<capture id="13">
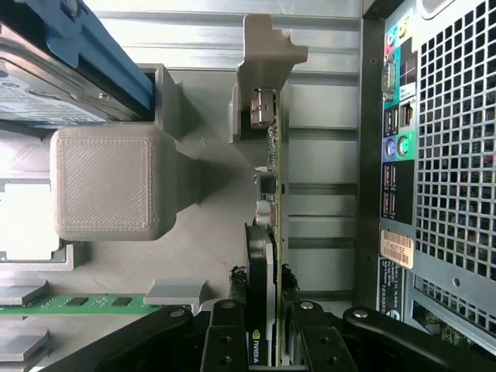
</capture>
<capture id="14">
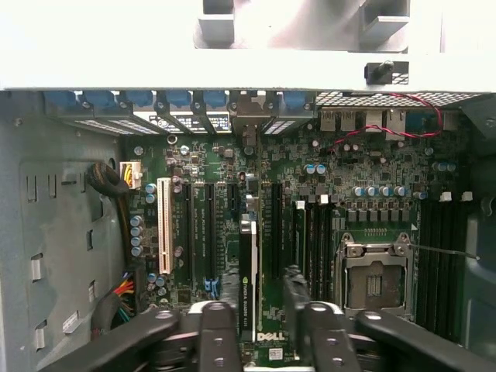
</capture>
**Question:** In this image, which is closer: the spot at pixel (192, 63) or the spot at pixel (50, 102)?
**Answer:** the spot at pixel (192, 63)

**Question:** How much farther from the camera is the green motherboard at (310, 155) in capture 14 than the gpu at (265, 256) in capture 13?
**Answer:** 14.9 cm

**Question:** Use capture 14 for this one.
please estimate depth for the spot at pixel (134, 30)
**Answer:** around 28.2 cm

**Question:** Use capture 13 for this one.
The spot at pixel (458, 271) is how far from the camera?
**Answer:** around 13.3 cm

